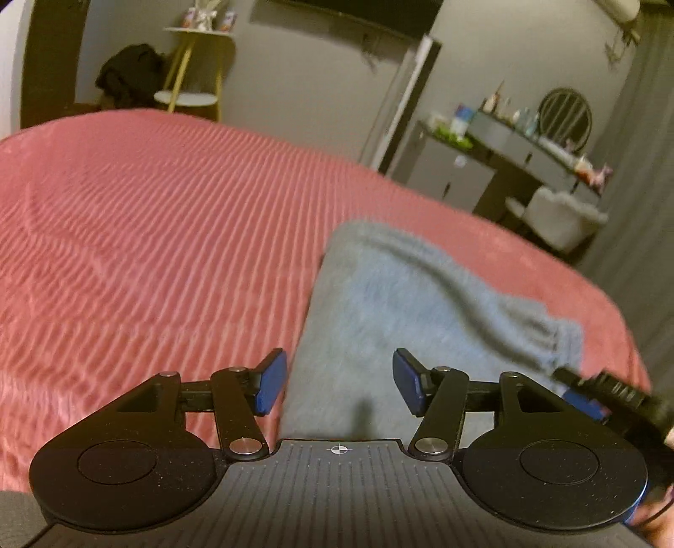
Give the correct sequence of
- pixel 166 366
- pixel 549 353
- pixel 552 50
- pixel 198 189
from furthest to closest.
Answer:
pixel 552 50 → pixel 198 189 → pixel 549 353 → pixel 166 366

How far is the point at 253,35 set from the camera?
140.9 centimetres

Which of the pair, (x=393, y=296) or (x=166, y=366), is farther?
(x=393, y=296)

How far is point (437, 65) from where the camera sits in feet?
4.606

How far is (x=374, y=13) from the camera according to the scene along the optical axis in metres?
1.256

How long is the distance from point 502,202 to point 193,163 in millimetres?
1610

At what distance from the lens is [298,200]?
463 mm

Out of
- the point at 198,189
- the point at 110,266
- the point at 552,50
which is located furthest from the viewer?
the point at 552,50

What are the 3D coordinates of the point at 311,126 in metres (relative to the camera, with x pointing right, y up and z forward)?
(-0.166, 0.935, 1.778)

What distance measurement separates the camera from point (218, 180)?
43.4 centimetres

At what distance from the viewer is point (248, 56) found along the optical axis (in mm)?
1499

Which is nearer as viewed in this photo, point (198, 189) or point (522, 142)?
point (198, 189)

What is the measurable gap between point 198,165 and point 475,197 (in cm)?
142.5

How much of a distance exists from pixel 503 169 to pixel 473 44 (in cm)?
75.9

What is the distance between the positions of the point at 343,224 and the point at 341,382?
0.199 metres

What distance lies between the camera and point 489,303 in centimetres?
32.3

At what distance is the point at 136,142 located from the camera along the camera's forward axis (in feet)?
1.465

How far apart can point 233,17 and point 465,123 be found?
1.397m

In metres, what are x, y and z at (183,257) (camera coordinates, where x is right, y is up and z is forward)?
(-0.163, 0.022, 0.303)

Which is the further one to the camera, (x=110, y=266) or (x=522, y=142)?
(x=522, y=142)

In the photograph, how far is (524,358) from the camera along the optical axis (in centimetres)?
29.4

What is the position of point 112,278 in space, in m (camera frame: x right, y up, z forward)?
(-0.216, 0.000, 0.246)

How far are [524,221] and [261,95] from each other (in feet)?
5.491
